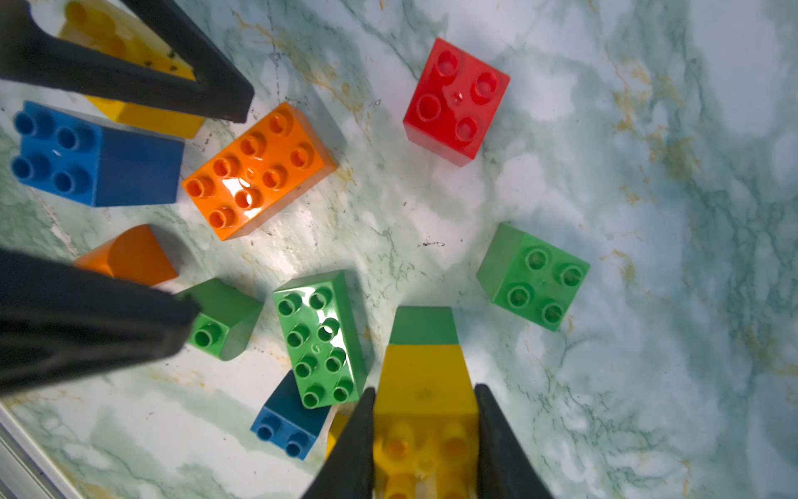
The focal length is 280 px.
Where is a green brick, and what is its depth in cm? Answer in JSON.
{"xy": [530, 277], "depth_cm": 11.8}
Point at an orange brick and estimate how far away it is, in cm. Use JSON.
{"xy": [275, 161], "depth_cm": 13.1}
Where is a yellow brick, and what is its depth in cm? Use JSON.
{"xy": [425, 406], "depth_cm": 8.4}
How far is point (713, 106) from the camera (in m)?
0.14
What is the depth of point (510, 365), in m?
0.17
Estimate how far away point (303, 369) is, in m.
0.15
